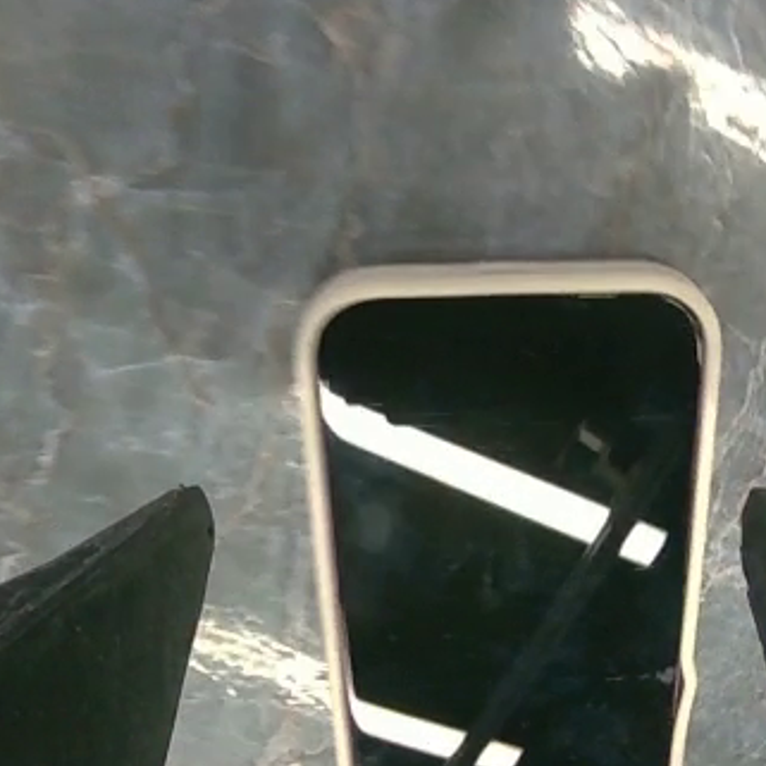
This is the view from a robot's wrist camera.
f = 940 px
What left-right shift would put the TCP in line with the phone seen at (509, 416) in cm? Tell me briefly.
It comes to 0.6cm right.
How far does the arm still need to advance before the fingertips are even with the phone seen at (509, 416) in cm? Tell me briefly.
2.5cm.
